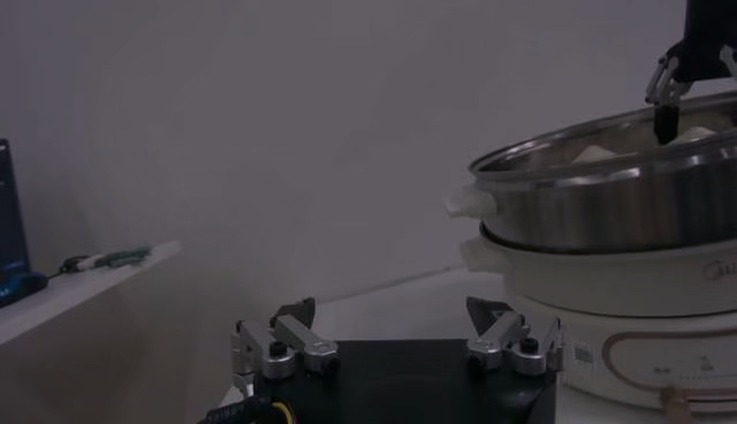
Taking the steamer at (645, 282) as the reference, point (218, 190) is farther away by 0.462 m.
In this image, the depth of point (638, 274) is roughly 0.278 m.
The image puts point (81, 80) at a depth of 0.709 m.
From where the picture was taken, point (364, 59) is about 0.671 m away.
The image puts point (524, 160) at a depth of 0.488 m.
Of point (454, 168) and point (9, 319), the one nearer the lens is point (9, 319).
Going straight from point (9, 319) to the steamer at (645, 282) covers 0.577 m.
